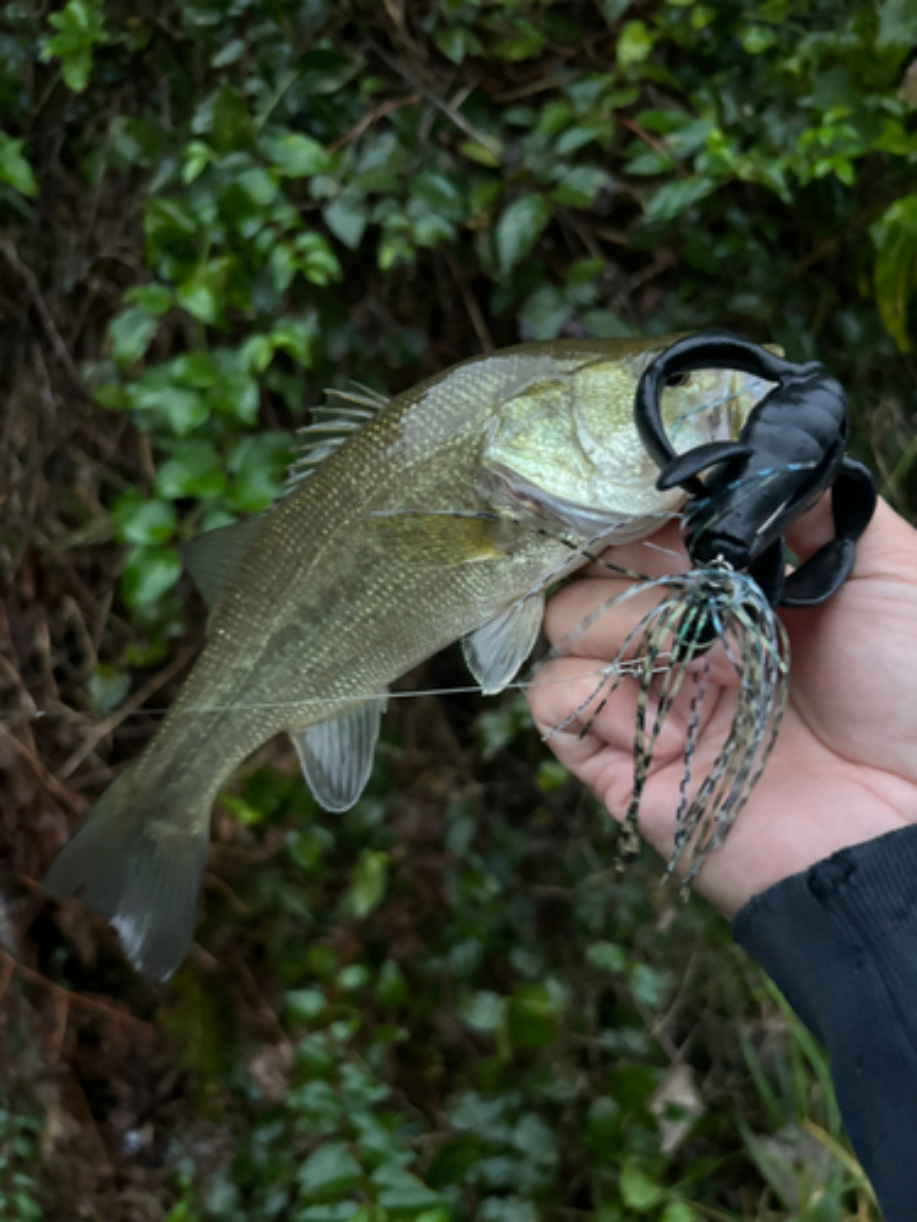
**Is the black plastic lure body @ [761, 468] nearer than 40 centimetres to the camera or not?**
yes

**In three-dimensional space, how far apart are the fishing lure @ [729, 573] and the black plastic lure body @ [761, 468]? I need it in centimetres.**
~2.3 centimetres

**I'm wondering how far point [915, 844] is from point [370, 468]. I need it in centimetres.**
~17.2 centimetres

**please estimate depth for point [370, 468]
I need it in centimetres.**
~34.7 centimetres

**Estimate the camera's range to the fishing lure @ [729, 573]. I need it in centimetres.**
~26.1 centimetres

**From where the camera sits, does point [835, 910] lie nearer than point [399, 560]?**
yes

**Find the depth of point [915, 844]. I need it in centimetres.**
~29.6 centimetres

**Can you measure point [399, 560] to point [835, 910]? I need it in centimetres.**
~14.7 centimetres

